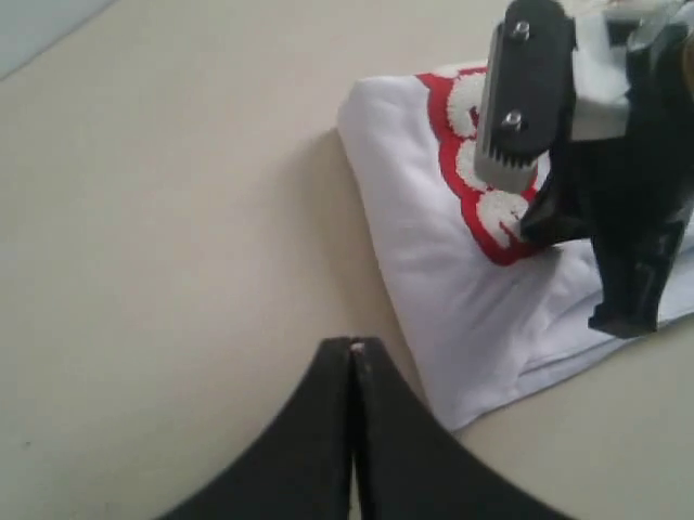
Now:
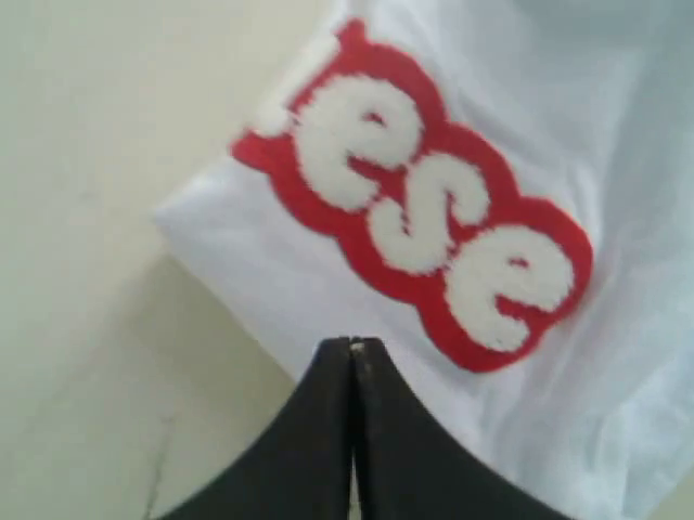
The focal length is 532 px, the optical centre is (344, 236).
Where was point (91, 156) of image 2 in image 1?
[26, 414]
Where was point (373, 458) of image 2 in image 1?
on the gripper
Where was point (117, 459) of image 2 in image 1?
out of view
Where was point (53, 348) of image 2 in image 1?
out of view
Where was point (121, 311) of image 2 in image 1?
out of view
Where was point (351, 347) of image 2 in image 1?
on the gripper
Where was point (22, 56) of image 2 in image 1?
out of view
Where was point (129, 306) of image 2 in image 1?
out of view
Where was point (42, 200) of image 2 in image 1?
out of view
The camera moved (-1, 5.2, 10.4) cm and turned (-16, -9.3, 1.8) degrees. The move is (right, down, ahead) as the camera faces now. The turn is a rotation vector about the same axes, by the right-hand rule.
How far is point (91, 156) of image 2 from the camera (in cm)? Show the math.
Match in image 1: (26, 414)
Lens distortion: small
With the camera's turn undone = (26, 414) rotated by (16, 9.3, -1.8) degrees = (149, 259)
Parallax in y = 259 - 156 = 103 px
Pixels from centre = 259 - 236 = 23 px
Depth = (focal length * move down - pixels from centre * move ahead) / parallax = (532 * 5.2 - 23 * 10.4) / 103 = (2766.4 - 239.2) / 103 = 2527.2 / 103 = 24.5 cm
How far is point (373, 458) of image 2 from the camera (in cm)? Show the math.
Match in image 1: it moves with the camera, so can't triangulate
Estimated depth: about 7.2 cm
